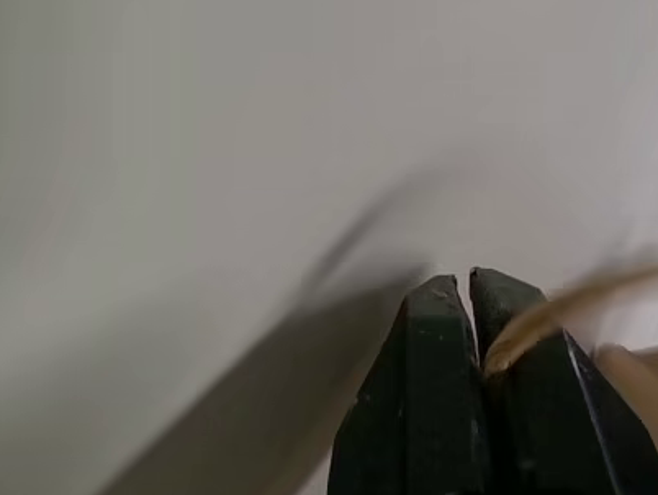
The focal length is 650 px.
Can you measure the surface at (x=534, y=415) to the surface at (x=336, y=208) (metres)?
Answer:
0.040
Length of the straight line joining the surface at (x=581, y=354) and the surface at (x=603, y=379) (metres)?
Answer:
0.004
Can you estimate how far the surface at (x=513, y=397) is from the surface at (x=423, y=294) (metres)?
Answer:
0.019
What is the depth value of the surface at (x=423, y=294) (metres)?
Answer:
0.080
What is the depth value of the surface at (x=513, y=397) (metres)?
Answer:
0.065
